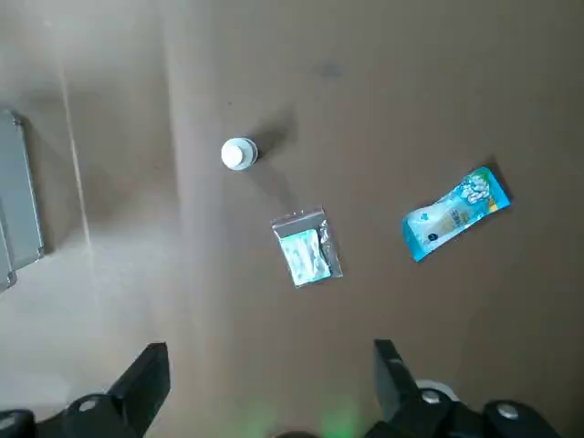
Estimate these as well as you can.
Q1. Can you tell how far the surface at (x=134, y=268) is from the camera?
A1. 62.1 cm.

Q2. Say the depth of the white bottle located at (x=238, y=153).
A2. 47.7 cm.

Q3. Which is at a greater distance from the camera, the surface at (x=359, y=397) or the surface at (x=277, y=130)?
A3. The surface at (x=359, y=397).

